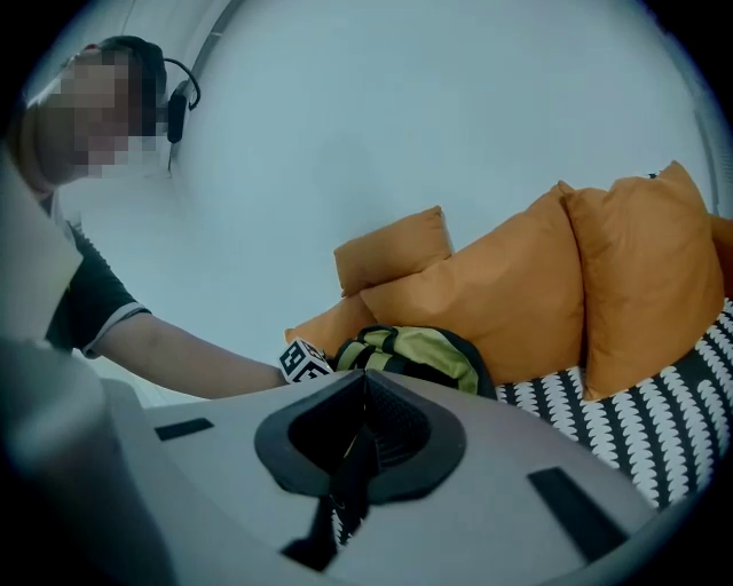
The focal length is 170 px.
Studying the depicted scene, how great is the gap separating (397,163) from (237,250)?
94.7cm

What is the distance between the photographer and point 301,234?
0.655 meters

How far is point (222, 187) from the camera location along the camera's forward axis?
73.1 cm

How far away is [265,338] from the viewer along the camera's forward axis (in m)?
1.055

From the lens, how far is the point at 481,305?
0.277m

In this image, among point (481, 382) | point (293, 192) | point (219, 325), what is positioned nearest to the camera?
point (481, 382)

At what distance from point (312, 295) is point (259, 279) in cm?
36.9

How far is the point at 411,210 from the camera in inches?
18.70

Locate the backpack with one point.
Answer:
[418,354]

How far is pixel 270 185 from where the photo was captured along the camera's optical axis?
621 mm

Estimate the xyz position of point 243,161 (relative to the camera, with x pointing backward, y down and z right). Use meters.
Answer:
(-0.620, -0.632, -0.611)

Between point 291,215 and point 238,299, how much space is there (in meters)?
0.779

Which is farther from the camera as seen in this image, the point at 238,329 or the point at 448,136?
the point at 238,329

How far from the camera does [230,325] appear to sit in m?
1.165

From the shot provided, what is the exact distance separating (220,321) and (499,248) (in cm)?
170.2

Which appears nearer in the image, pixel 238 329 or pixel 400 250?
pixel 400 250

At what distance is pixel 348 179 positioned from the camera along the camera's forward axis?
50.3 cm

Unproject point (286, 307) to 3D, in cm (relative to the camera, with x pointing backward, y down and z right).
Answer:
(-84.5, 8.7, -42.1)
